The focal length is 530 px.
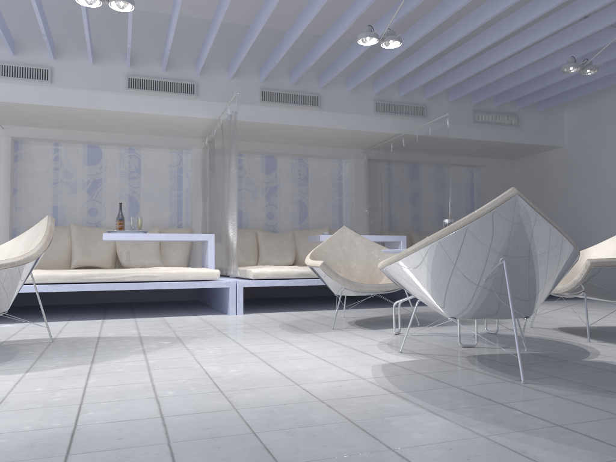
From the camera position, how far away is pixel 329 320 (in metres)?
4.17

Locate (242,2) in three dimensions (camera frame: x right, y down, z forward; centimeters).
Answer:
(-66, -230, 539)

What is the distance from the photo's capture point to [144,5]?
5.43 metres

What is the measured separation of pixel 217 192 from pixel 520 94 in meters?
3.88

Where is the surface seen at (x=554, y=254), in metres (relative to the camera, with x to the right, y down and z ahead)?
(1.04, 0.10, 2.24)

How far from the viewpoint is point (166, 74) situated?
5.58m

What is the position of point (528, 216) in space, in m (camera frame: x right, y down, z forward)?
(0.88, -0.06, 2.12)

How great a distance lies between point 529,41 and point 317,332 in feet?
11.3

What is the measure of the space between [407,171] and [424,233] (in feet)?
2.70

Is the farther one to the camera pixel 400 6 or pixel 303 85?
pixel 303 85

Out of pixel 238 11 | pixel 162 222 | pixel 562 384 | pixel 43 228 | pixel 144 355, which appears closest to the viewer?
pixel 562 384

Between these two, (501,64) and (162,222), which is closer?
(501,64)

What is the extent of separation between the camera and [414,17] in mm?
5753

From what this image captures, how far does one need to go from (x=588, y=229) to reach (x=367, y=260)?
4.15 metres

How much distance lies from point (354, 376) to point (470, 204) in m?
6.52

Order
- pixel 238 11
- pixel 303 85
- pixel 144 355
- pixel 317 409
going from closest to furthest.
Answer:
1. pixel 317 409
2. pixel 144 355
3. pixel 238 11
4. pixel 303 85

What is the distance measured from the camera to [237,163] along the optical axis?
4854 millimetres

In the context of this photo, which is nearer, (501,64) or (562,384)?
(562,384)

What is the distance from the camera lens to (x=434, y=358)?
8.41 ft

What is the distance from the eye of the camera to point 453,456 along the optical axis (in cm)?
128

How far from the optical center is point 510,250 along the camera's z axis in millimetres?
2185

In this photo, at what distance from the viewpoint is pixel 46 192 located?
6.23 metres

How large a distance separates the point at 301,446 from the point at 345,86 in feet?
17.7
